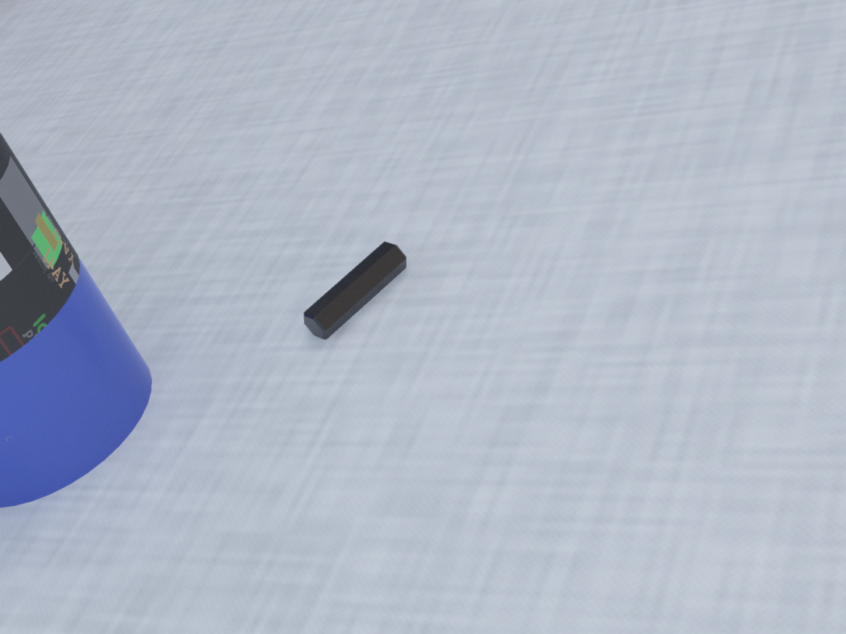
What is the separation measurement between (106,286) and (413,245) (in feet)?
0.340

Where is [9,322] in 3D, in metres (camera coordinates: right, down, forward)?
(-0.097, 0.001, 0.330)

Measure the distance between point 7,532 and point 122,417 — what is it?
0.040 m

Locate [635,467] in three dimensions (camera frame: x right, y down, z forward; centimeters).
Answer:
(4.4, 3.1, 28.8)

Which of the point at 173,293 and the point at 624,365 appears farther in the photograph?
the point at 173,293

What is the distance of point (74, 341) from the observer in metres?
0.345

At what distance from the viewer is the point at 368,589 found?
11.36 inches

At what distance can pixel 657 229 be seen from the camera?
1.142ft

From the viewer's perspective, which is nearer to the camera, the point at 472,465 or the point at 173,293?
the point at 472,465

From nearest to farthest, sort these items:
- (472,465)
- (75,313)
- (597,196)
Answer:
1. (472,465)
2. (75,313)
3. (597,196)

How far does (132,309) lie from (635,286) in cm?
15.5

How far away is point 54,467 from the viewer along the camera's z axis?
1.148 ft

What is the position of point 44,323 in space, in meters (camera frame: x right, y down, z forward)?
(-0.091, 0.001, 0.337)

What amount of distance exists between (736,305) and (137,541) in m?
0.148

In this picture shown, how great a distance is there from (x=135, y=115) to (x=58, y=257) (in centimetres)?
18.4

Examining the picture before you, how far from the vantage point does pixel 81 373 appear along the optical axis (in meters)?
0.347

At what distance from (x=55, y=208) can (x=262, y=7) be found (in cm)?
12.8

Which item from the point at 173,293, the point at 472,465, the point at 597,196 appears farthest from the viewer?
the point at 173,293

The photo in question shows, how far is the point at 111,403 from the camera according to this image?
0.356 m

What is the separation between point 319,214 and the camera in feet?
1.356

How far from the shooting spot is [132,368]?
366 millimetres

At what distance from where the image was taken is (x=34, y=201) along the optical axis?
13.34 inches

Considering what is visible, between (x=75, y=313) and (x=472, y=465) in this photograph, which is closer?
(x=472, y=465)
